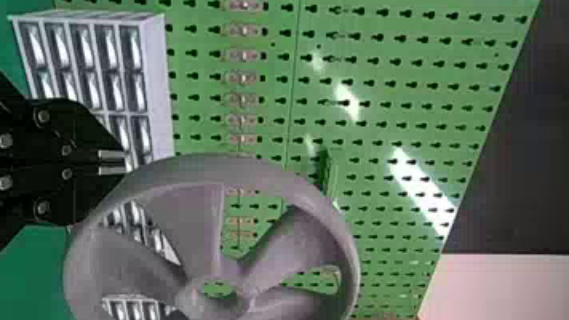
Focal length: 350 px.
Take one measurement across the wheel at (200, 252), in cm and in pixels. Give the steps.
True size ≈ 25.6 cm
Endpoints: (67, 252), (355, 252)
Size in the image = 355 - 67 = 288 px
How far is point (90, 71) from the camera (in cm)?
60.5
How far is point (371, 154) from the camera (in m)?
0.868
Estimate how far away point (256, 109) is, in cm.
80.8
